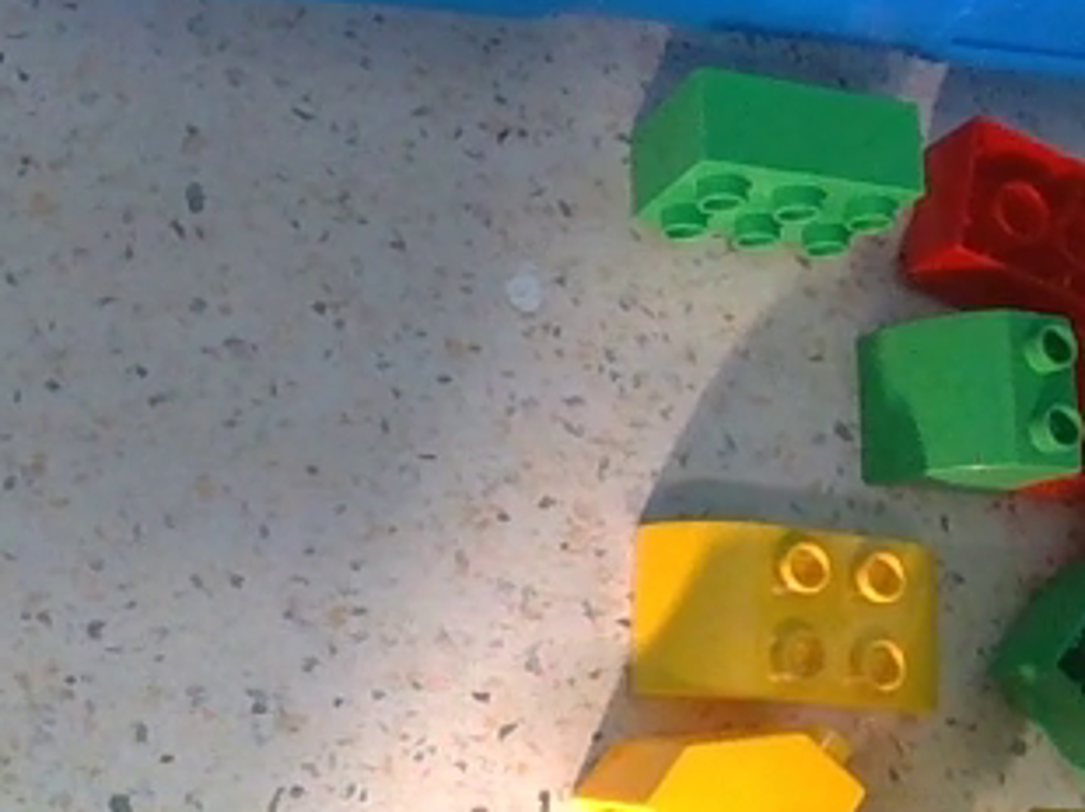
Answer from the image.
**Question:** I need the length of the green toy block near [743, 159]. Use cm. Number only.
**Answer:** 5.5

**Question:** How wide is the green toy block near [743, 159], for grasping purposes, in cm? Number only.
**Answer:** 3.3

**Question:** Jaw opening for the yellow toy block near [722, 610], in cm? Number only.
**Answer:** 3.0

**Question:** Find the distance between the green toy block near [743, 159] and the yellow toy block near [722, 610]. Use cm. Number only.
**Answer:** 8.2

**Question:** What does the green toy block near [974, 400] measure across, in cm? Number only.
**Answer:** 4.1

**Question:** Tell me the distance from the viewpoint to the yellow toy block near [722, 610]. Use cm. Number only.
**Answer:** 24.3

